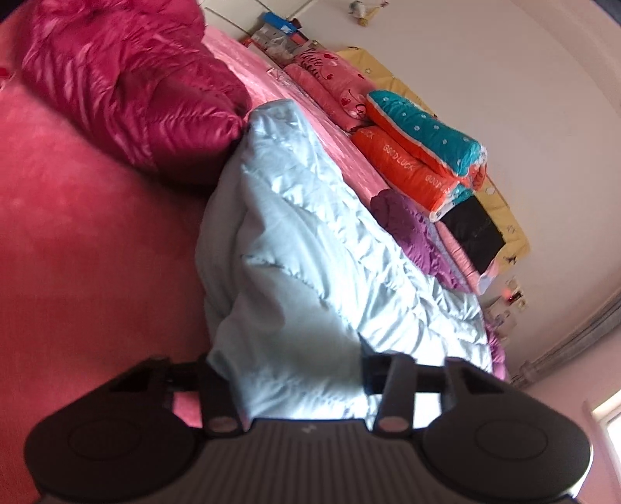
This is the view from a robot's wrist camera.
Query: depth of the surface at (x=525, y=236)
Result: 141.5cm
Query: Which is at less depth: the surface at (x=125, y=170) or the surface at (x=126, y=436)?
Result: the surface at (x=126, y=436)
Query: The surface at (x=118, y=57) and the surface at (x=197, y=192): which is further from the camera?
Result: the surface at (x=197, y=192)
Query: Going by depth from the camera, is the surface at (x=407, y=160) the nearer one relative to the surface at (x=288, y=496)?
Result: no
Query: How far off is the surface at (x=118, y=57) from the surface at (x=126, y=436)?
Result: 19.6cm
